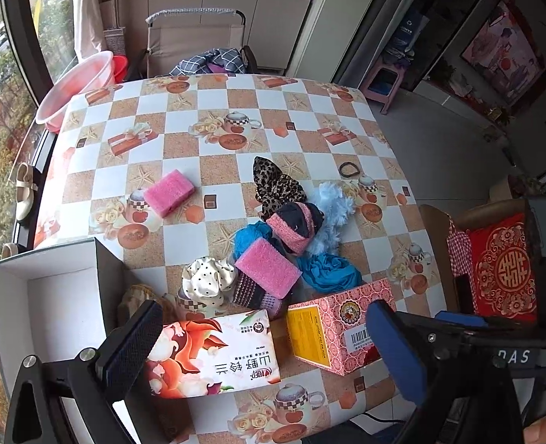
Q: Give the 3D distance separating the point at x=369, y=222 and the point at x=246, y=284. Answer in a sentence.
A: A string stretched from the point at x=369, y=222 to the point at x=246, y=284 would measure 275 mm.
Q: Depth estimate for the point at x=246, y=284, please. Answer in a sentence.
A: The photo places the point at x=246, y=284 at a depth of 286 mm.
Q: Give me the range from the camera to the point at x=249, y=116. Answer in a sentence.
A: The point at x=249, y=116 appears at a camera distance of 468 mm.
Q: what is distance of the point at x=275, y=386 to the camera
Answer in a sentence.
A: The photo places the point at x=275, y=386 at a depth of 283 mm.
